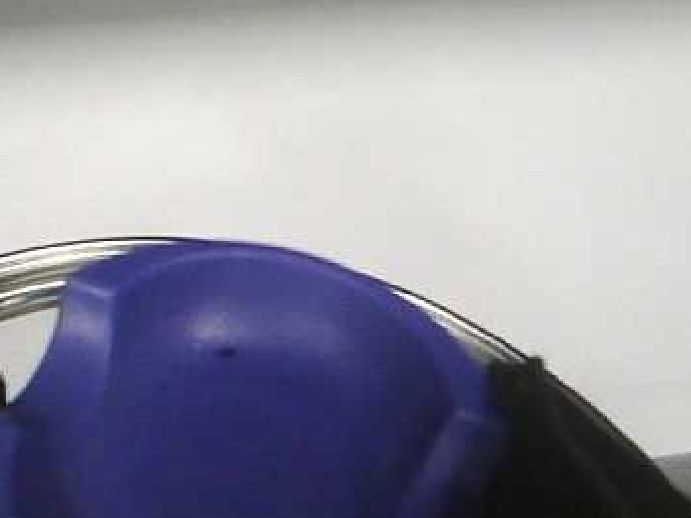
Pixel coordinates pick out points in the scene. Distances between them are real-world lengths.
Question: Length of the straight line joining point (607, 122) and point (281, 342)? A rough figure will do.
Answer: 342 mm

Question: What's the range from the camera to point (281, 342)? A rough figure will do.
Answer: 121 mm

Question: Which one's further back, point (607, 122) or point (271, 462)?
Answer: point (607, 122)

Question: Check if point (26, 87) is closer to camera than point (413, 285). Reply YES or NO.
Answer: YES

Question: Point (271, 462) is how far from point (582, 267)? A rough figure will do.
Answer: 377 mm

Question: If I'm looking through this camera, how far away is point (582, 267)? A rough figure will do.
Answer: 469 mm

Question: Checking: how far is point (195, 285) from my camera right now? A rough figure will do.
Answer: 119 mm

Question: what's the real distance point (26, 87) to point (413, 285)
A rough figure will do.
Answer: 195 mm

